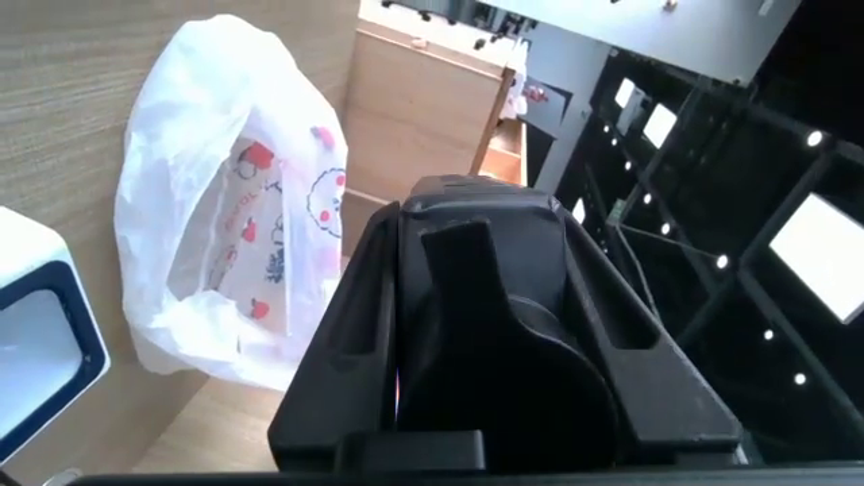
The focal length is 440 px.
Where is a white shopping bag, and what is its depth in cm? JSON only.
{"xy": [238, 203], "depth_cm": 50.4}
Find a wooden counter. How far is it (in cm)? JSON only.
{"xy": [56, 110], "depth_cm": 26.1}
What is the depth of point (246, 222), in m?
0.508
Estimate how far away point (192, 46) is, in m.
0.320
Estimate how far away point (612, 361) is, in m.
0.074
